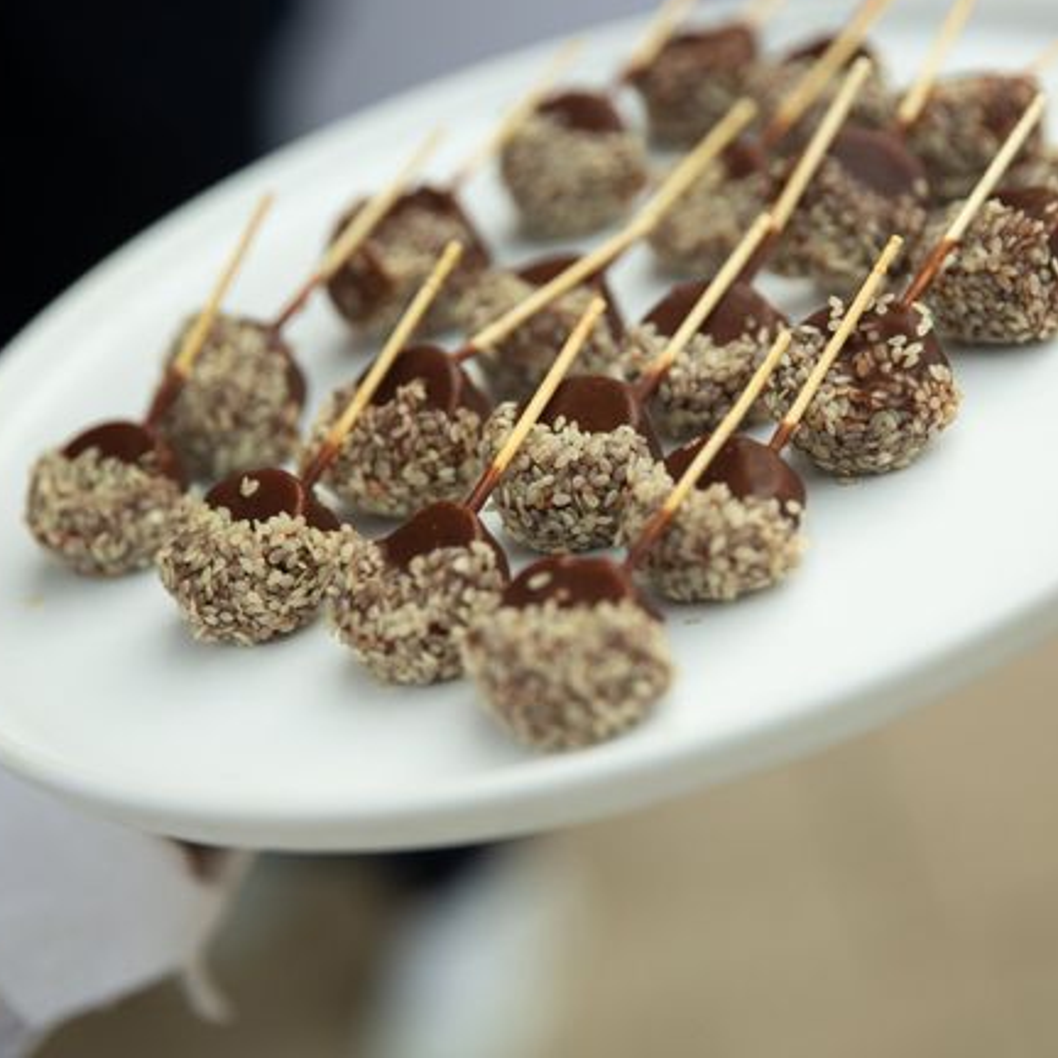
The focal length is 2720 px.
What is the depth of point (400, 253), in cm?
55.7
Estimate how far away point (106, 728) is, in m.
0.446
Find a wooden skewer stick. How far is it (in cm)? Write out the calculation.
Location: (615, 238)
Edges: (454, 358), (755, 111)
Size in pixels = sqrt((755 - 454)^2 + (358 - 111)^2) = 389 px
Physical size: about 7.5 cm
Depth = focal length * physical size / size in pixels = 2720 * 7.5 / 389 = 52.4 cm
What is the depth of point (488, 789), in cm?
40.0
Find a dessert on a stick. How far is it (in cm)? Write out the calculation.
Location: (586, 630)
Edges: (513, 733), (787, 336)
Size in pixels = sqrt((787 - 513)^2 + (733 - 336)^2) = 482 px
Physical size: about 7.4 cm
Depth = focal length * physical size / size in pixels = 2720 * 7.4 / 482 = 41.8 cm
